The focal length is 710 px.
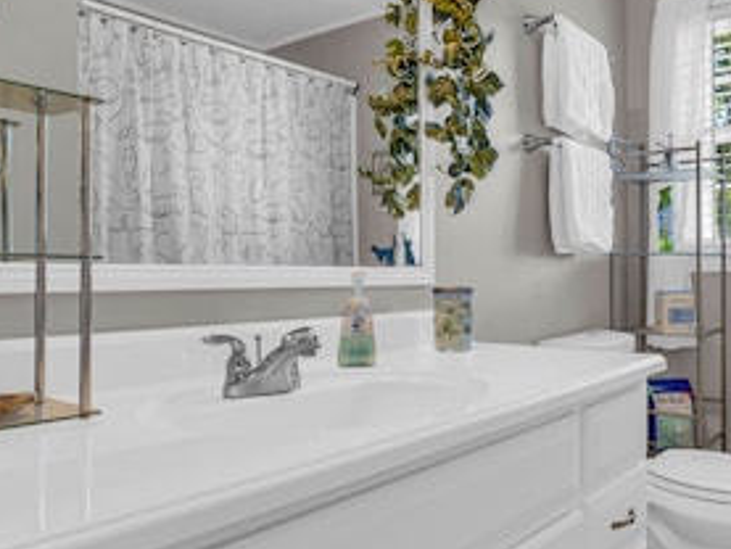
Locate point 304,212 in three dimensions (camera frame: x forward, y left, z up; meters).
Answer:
(1.51, 0.11, 0.13)

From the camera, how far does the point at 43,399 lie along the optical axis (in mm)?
1024

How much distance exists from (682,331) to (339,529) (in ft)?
6.98

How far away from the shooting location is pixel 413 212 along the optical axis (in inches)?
70.2

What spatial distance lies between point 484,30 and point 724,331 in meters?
1.46

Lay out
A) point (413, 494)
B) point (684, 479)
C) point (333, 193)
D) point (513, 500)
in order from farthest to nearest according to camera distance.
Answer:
point (684, 479) > point (333, 193) > point (513, 500) > point (413, 494)

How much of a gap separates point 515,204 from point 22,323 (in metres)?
1.48

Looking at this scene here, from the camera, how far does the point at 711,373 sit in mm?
2653

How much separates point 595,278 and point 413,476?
199 centimetres

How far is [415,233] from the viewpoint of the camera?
179cm

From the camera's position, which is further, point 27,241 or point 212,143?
point 212,143

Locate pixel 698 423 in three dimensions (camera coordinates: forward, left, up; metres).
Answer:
(2.43, -1.22, -0.55)

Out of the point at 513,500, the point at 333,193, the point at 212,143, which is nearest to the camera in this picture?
the point at 513,500

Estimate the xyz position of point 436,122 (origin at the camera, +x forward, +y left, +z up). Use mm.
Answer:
(1834, -198, 395)

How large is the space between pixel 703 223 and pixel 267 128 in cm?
200

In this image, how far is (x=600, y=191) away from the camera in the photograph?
7.83 ft

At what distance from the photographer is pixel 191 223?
1.32 metres

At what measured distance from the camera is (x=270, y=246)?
144cm

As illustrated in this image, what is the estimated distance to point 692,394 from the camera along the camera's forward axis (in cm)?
249

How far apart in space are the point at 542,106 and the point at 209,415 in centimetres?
165

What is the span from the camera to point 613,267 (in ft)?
9.13

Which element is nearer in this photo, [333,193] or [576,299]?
[333,193]

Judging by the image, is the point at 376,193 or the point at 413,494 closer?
the point at 413,494
